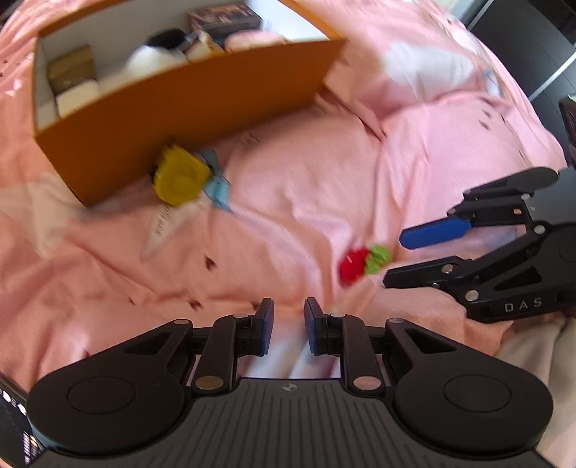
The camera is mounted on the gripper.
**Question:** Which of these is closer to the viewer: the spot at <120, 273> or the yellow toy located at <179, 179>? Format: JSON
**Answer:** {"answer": "spot at <120, 273>"}

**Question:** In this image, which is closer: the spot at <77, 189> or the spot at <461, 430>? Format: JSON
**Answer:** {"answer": "spot at <461, 430>"}

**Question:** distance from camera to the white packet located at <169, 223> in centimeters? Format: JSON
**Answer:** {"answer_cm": 22.6}

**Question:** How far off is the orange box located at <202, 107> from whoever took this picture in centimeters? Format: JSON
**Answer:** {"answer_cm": 20.2}

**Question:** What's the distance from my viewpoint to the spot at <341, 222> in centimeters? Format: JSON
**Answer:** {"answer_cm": 24.6}

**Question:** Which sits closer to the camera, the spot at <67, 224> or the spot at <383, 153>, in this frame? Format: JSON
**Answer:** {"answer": "spot at <67, 224>"}

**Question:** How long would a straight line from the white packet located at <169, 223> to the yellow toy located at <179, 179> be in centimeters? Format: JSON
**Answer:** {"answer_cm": 4.1}

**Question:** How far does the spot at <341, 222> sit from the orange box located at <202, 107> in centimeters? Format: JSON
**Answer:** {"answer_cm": 16.3}

